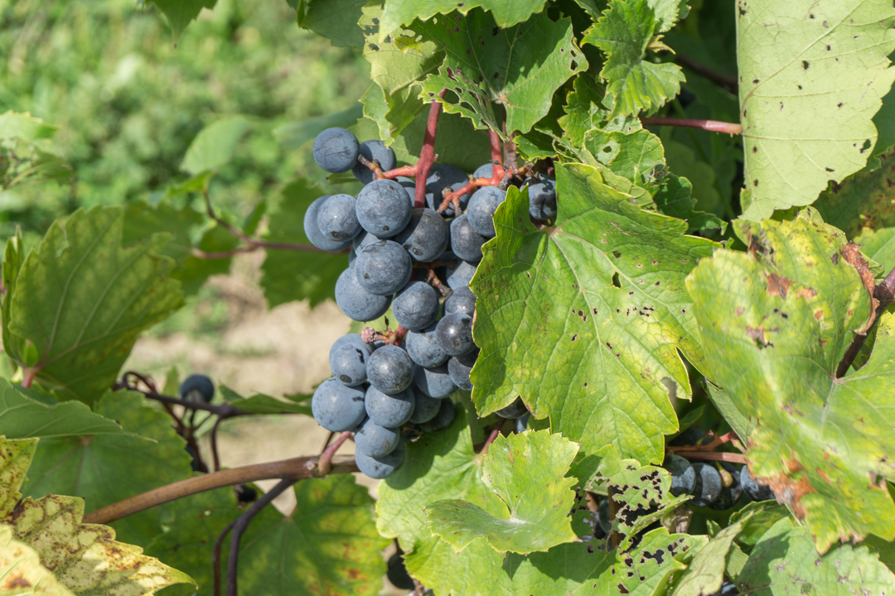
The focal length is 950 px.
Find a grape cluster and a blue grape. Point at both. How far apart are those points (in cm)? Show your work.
Grape cluster: at (403, 285), depth ≈ 27.5 cm
Blue grape: at (383, 209), depth ≈ 26.3 cm
Offset in the image plane ≈ 2.2 cm
Depth offset = 27.5 − 26.3 = 1.2 cm
Total distance = √(offset in the image plane² + depth offset²) = √(2.2² + 1.2²) = 2.5 cm
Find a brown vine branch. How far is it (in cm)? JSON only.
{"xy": [215, 483], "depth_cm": 30.1}
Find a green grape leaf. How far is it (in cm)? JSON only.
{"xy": [587, 316], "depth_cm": 26.9}
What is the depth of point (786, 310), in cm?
23.0
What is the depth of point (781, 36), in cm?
26.6
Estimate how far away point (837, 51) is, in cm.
25.9
